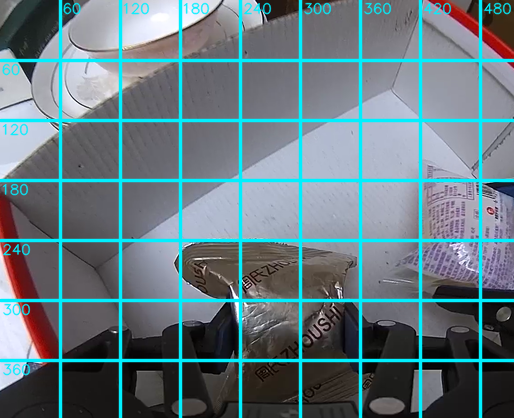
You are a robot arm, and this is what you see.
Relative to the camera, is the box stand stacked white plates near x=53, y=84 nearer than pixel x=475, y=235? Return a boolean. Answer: False
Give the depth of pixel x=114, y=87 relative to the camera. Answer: 9.0 inches
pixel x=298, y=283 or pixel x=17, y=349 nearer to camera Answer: Pixel x=298, y=283
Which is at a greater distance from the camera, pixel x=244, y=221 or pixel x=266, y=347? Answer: Pixel x=244, y=221
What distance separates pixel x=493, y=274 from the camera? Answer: 4.9 inches
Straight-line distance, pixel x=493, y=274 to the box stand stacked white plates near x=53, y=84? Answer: 12.8 inches
